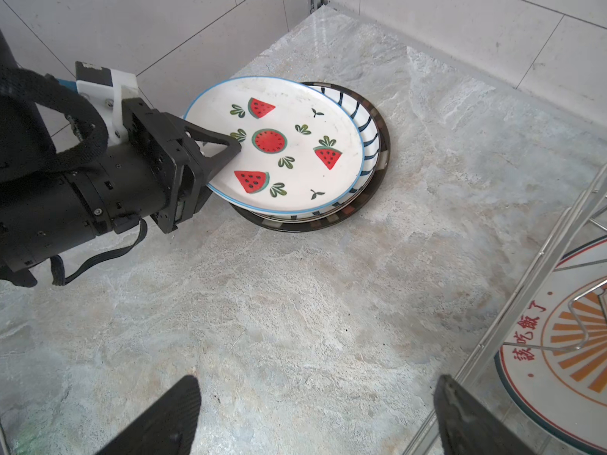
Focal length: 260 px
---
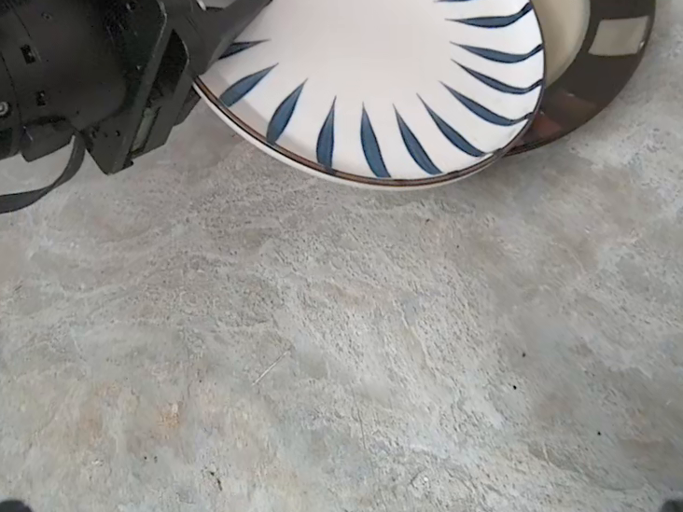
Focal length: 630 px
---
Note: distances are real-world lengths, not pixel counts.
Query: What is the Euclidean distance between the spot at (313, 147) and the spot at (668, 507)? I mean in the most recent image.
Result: About 0.209 m apart.
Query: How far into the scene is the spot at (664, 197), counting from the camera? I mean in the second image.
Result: It's about 0.330 m away.
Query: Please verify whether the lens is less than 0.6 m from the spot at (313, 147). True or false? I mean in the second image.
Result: True
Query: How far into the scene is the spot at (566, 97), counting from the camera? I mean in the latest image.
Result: Estimated at 0.334 m.
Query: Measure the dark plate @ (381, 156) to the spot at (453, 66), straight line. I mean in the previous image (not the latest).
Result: I get 0.218 m.
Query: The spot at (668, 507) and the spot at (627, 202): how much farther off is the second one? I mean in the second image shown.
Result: by 0.236 m
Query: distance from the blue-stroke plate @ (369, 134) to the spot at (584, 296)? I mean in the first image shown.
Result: ~0.250 m
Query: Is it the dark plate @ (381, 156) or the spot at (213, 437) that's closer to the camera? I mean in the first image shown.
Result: Should be the spot at (213, 437).
